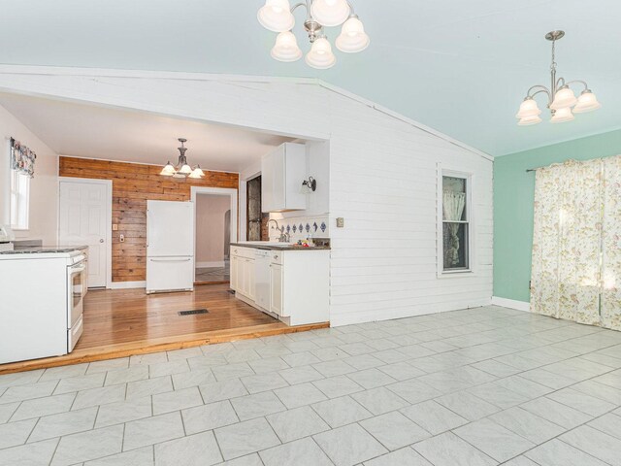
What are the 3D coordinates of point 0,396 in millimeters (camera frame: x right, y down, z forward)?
(-2125, 1121, 2270)

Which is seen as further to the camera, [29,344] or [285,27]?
[29,344]

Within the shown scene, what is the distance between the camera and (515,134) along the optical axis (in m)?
4.49

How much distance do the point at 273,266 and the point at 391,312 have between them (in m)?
1.72

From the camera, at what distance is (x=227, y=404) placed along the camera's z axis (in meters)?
2.18

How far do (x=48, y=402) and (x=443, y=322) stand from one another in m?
4.05

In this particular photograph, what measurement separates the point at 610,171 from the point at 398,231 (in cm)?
257

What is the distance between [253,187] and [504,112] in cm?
468

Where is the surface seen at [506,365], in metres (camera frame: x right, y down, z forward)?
(1.71, 1.15, 2.88)

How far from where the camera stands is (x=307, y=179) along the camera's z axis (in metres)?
4.56

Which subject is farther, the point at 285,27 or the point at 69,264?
the point at 69,264

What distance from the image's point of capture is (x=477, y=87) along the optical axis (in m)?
3.60

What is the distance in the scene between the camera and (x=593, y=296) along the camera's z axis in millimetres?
4125

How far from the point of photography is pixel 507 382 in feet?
8.38

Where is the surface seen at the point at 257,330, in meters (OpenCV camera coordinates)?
(-0.59, 1.08, 3.67)

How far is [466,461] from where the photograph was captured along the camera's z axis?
164 cm

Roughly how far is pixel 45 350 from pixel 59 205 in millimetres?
4359

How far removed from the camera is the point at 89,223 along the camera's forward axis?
6.31 meters

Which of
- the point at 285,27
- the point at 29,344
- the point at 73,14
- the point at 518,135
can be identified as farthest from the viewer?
the point at 518,135

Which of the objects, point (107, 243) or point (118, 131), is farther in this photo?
point (107, 243)

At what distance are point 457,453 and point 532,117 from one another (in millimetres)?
2516

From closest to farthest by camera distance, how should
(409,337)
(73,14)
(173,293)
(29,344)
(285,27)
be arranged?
1. (285,27)
2. (73,14)
3. (29,344)
4. (409,337)
5. (173,293)

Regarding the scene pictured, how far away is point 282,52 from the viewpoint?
6.68 ft
